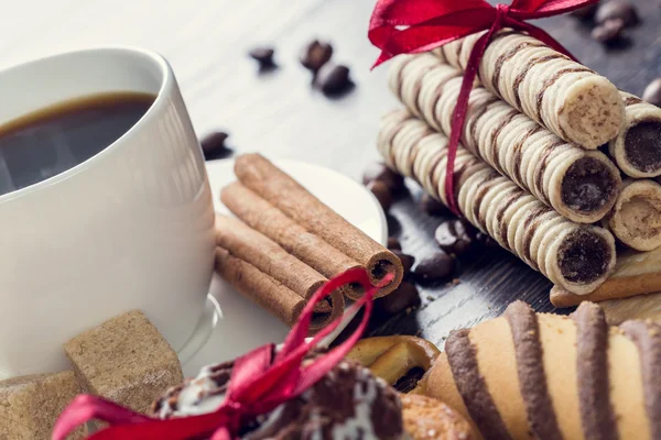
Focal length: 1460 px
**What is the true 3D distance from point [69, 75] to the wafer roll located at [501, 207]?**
151 mm

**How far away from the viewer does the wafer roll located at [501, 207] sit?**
473 mm

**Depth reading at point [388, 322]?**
485 mm

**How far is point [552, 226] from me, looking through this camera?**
451 mm

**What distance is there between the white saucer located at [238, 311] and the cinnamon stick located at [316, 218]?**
42 mm

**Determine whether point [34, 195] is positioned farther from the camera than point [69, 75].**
nope

